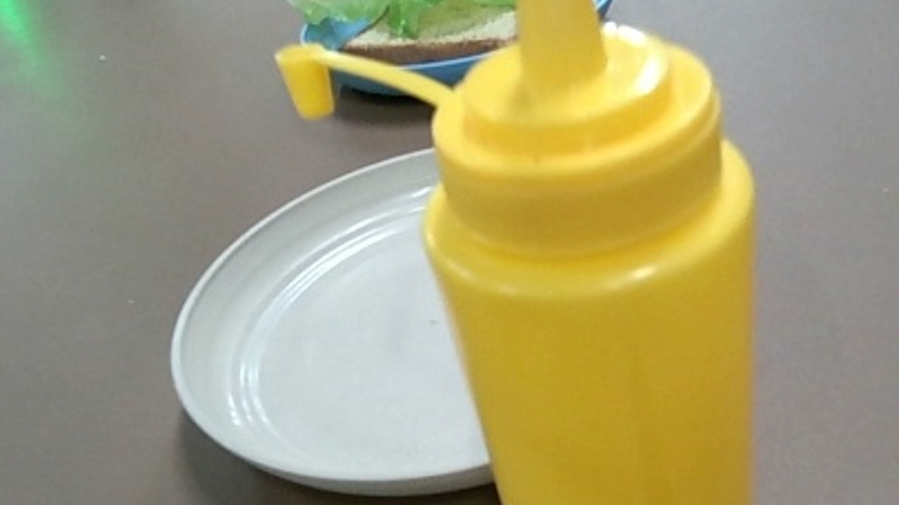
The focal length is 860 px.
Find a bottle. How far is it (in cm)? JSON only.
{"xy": [588, 225], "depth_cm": 10.3}
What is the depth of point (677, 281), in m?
0.11
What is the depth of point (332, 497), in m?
0.27
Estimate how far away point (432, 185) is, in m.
0.38
